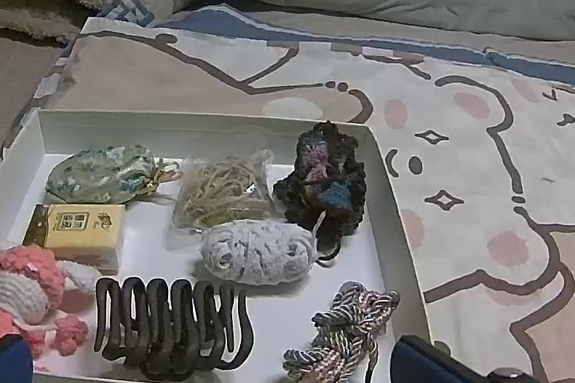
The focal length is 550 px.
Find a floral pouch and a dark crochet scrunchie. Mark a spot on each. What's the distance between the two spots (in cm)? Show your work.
Floral pouch: at (103, 174), depth ≈ 43.5 cm
Dark crochet scrunchie: at (324, 181), depth ≈ 41.6 cm
Gap across the image ≈ 17.5 cm
Depth gap = 43.5 - 41.6 = 1.9 cm
Total distance = √(gap across the image² + depth gap²) = √(17.5² + 1.9²) = 17.6 cm
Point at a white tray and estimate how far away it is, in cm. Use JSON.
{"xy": [387, 208], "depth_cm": 41.8}
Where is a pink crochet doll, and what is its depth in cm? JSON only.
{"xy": [16, 294], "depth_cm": 33.6}
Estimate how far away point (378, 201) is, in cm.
43.8
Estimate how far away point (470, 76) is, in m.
0.611
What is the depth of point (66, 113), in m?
0.489
